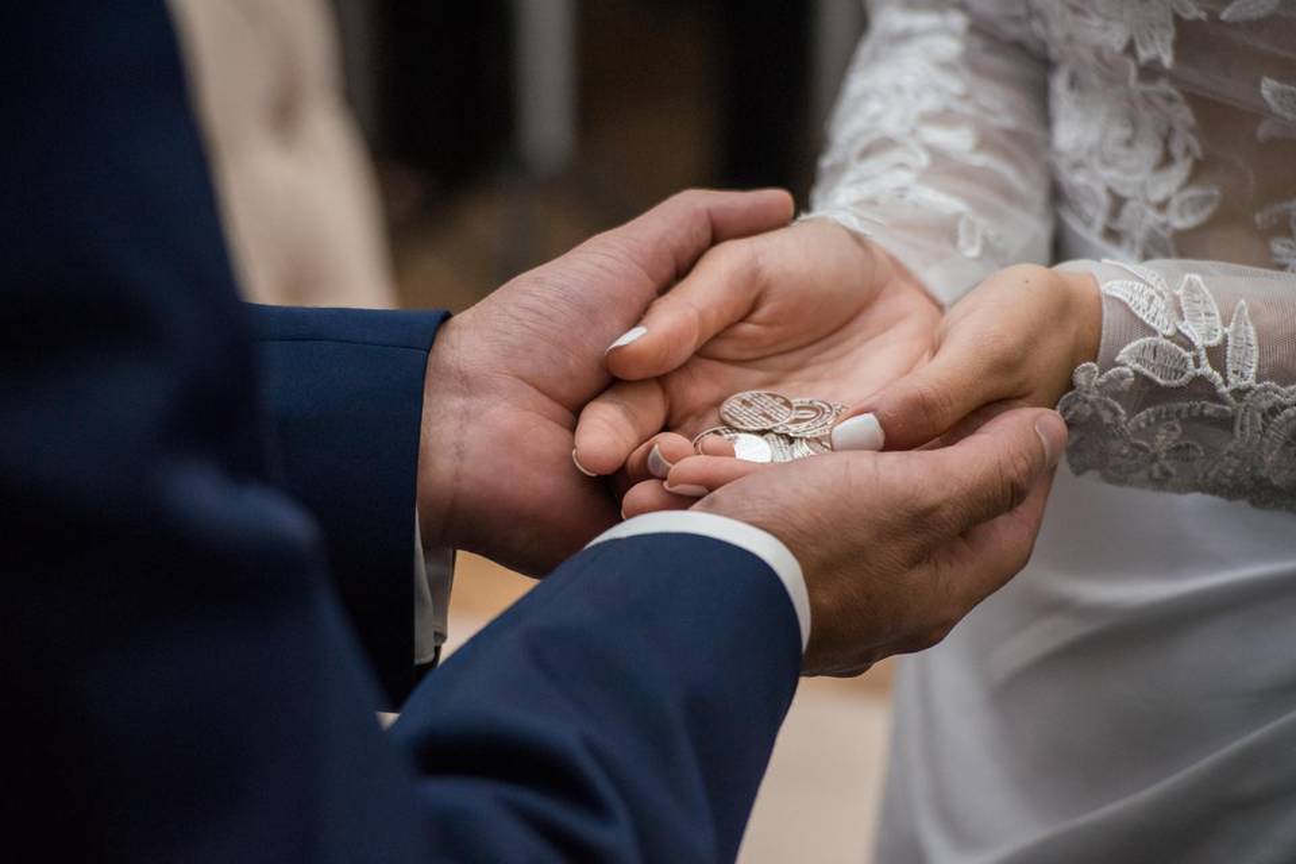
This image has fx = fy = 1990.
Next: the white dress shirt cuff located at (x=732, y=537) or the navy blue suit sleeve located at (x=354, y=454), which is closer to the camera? The white dress shirt cuff is closest.
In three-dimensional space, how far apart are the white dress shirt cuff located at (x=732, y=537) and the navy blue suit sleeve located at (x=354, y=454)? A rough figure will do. Straight line: 7 inches.
